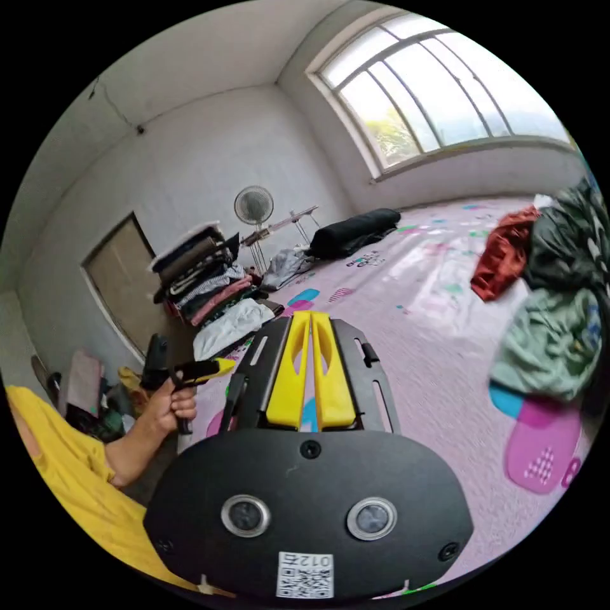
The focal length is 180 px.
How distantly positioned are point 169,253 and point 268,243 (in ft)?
4.24

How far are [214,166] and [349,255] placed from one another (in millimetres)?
2070

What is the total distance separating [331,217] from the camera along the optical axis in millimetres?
2401

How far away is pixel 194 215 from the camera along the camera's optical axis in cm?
170.2

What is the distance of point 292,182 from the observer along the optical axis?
2061 millimetres

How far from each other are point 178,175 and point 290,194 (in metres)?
1.48

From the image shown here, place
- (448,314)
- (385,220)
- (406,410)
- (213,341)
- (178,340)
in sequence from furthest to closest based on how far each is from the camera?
(178,340) → (385,220) → (213,341) → (448,314) → (406,410)

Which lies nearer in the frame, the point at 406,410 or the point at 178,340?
the point at 406,410

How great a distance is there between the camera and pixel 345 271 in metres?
0.85

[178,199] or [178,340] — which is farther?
[178,340]

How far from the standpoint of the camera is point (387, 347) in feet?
1.12

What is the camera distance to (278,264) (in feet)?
4.50

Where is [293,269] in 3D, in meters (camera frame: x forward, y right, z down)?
(1.220, -0.073, -0.289)

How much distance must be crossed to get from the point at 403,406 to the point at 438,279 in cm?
40.4

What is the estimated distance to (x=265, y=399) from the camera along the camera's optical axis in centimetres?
6.5

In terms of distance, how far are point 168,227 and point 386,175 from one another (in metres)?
2.76

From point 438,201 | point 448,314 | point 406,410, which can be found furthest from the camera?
point 438,201

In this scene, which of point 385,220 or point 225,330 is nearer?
point 225,330

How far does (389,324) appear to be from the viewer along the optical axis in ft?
1.29

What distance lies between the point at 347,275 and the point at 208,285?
0.74 m

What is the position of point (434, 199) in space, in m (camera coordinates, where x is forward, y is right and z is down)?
(1.482, 1.484, -1.279)

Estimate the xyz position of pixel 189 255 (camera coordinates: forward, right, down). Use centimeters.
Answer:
(85.4, -64.3, -31.4)

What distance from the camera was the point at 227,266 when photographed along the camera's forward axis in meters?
0.93
